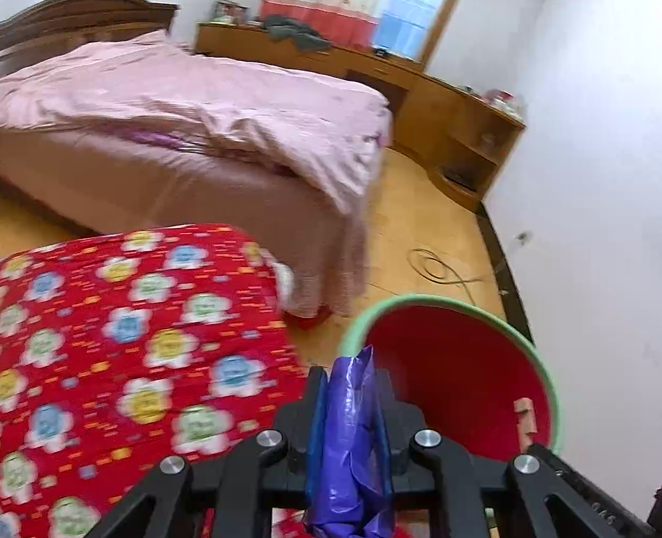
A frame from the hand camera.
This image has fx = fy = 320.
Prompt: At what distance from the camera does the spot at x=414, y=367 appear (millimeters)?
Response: 391 millimeters

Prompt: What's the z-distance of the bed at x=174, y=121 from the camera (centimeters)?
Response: 73.9 centimeters

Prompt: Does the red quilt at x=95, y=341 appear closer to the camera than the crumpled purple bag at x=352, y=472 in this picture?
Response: no

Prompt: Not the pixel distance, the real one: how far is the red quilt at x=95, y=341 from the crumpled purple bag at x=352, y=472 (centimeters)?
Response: 24.4 centimeters

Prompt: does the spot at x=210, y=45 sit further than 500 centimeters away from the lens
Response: no

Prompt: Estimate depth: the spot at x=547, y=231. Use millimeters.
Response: 1290 millimeters

